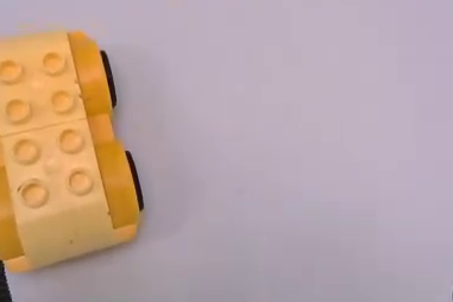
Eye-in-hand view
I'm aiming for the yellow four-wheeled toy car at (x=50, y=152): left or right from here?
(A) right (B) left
(B) left
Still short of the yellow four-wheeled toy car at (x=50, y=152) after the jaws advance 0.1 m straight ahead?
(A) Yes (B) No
(B) No
